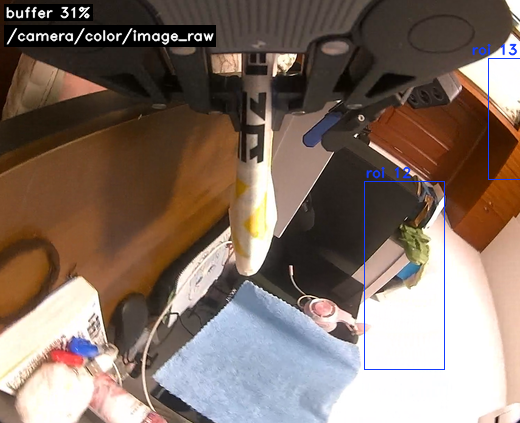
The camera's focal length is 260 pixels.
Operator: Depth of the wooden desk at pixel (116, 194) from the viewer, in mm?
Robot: Roughly 166mm
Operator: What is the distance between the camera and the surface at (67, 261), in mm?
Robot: Roughly 146mm
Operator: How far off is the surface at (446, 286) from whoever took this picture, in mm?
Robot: Roughly 1201mm
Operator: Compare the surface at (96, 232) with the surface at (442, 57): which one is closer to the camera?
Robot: The surface at (442, 57)
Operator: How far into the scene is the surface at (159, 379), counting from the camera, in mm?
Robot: Roughly 390mm
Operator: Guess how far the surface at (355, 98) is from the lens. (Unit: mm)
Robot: Roughly 77mm
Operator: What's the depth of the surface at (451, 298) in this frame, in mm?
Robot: Roughly 1135mm
